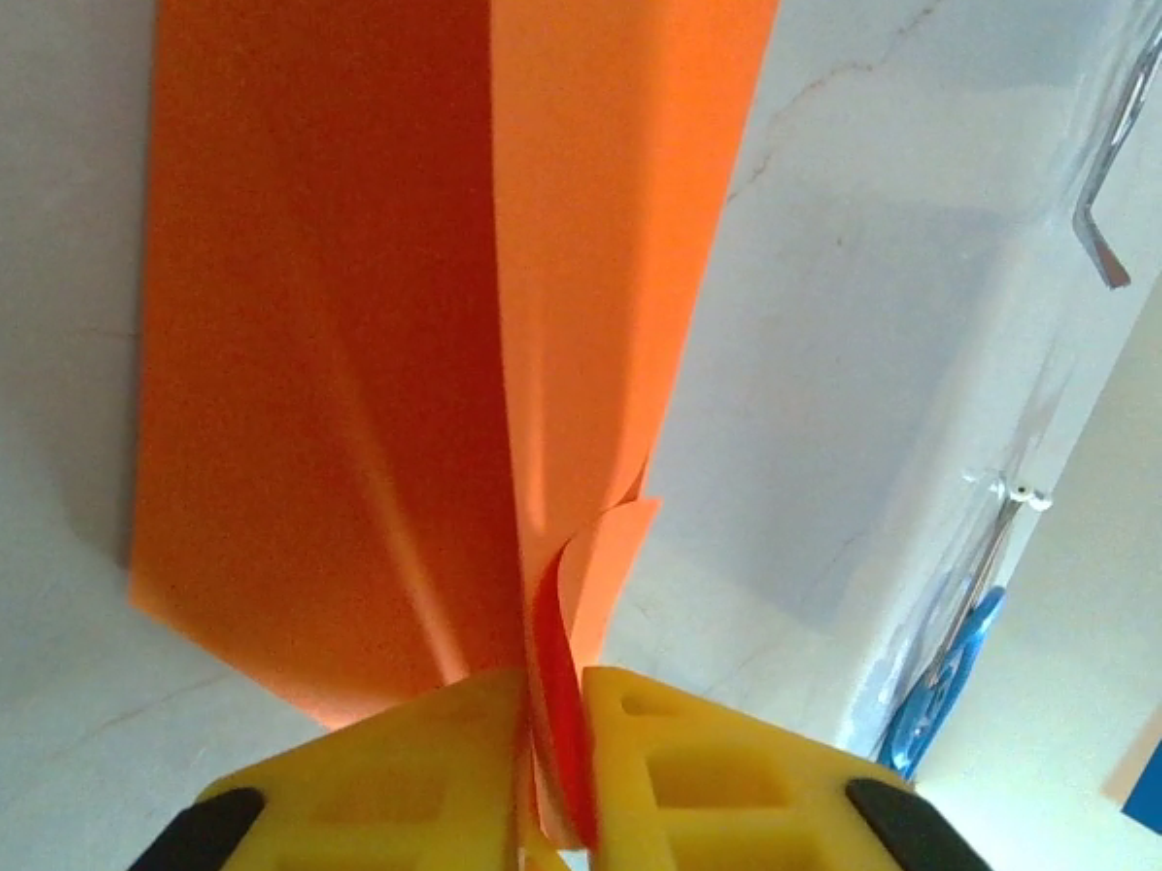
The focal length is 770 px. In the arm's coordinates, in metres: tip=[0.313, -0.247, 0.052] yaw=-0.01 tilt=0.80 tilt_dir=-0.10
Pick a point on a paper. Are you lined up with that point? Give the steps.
Paper: at (346, 343)
Where the gripper would land if lowered vertically: (427, 606)
Error right in the image ≈ -0.004 m
Error up in the image ≈ 0.041 m
Image right, in the arm's axes = (cos(yaw), sin(yaw)) = (cos(-0.01), sin(-0.01)) = (1.000, -0.010)
Image up, in the arm's axes = (-sin(yaw), cos(yaw)) = (0.010, 1.000)
Move = error right × image right + error up × image up = -0.004 × (1.000, -0.010) + 0.041 × (0.010, 1.000) = (-0.004, 0.041) m
Goal = tip + move = (0.313, -0.247) + (-0.004, 0.041) = (0.309, -0.206) m
Length of the move = √((-0.004)² + 0.041²) = 0.041 m
Lined up (within 0.02 m)? 0.041 ≥ 0.02, so no
